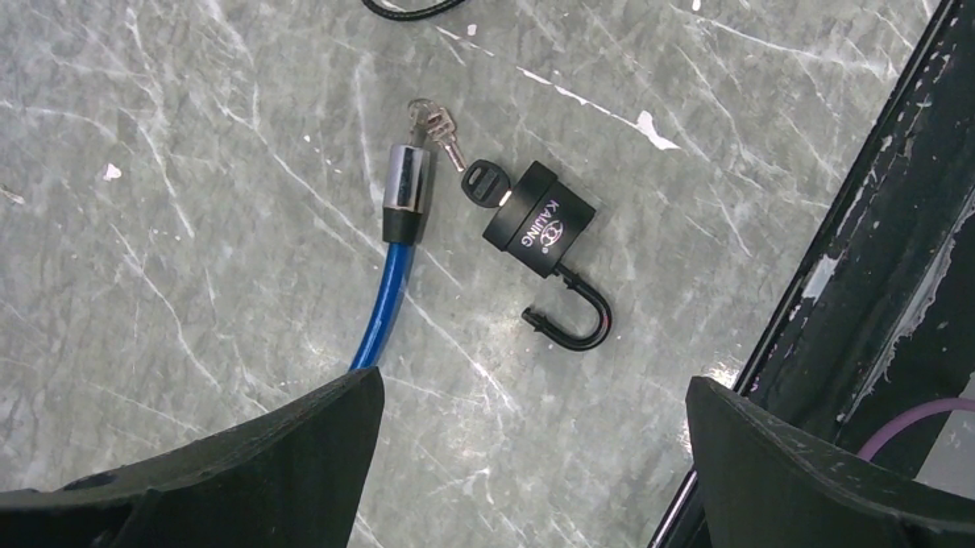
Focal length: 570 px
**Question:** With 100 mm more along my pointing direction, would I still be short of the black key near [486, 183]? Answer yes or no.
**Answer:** Yes

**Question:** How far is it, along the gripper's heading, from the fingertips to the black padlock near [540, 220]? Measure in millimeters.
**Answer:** 180 mm

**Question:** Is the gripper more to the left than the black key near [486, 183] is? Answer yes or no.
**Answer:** No

